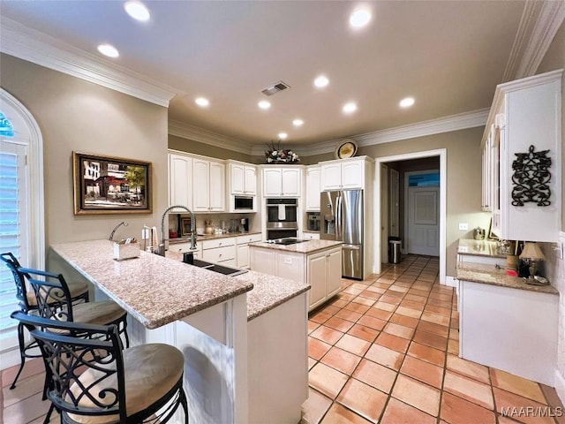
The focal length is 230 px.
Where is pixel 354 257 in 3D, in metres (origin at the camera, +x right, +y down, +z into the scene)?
(1.41, 0.89, 4.54)

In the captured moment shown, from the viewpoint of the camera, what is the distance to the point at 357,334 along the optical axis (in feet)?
8.48

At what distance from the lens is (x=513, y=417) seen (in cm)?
158

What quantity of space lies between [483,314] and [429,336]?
0.66 metres

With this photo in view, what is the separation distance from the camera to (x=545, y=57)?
2031 millimetres

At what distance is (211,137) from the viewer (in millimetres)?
4820

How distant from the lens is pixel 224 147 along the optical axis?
516 centimetres

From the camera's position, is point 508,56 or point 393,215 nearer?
point 508,56

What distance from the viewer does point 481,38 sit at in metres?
2.11

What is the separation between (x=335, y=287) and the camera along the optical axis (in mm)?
3516

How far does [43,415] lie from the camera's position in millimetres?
1599

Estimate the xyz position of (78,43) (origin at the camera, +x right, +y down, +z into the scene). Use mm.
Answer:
(-1954, -1608, 2213)

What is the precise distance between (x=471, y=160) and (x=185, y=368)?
4905 millimetres

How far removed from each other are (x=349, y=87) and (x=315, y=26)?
46.2 inches

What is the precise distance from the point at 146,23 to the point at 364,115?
3.19 metres

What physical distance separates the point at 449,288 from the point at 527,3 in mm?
3794

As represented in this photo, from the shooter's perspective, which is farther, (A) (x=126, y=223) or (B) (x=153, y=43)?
(A) (x=126, y=223)

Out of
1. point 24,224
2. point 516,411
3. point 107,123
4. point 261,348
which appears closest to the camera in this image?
point 261,348

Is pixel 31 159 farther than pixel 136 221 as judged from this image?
No

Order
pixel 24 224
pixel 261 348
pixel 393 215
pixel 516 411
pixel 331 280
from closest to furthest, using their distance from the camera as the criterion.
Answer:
1. pixel 261 348
2. pixel 516 411
3. pixel 24 224
4. pixel 331 280
5. pixel 393 215

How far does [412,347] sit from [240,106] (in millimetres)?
3758

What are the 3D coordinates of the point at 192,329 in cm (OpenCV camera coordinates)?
(-48, 62, 123)

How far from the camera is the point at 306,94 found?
3.17 metres
